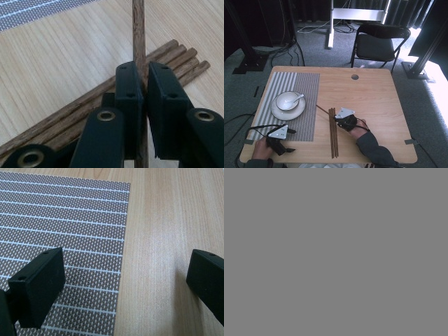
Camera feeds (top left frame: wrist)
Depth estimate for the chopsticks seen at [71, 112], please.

approximately 0.142 m

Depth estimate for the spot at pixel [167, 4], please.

approximately 0.204 m

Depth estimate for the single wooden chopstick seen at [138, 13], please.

approximately 0.115 m

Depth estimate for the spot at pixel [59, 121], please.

approximately 0.139 m

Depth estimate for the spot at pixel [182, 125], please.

approximately 0.076 m

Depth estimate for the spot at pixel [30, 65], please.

approximately 0.155 m

